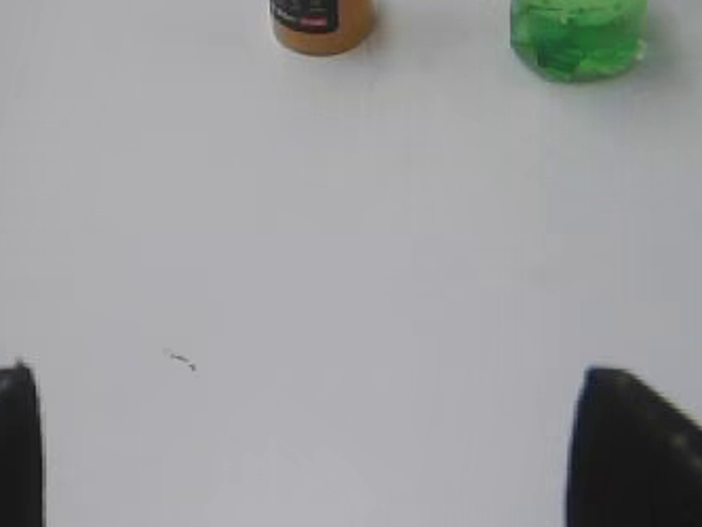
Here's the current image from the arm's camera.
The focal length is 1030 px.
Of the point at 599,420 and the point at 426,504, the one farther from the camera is the point at 426,504.
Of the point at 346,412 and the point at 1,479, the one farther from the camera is the point at 346,412.
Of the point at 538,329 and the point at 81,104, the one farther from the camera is the point at 81,104.
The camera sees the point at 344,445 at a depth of 377 mm.
